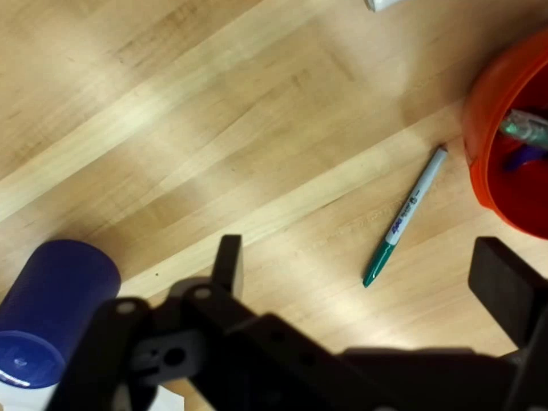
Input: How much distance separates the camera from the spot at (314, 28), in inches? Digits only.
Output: 11.1
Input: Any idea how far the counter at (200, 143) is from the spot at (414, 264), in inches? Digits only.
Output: 8.4
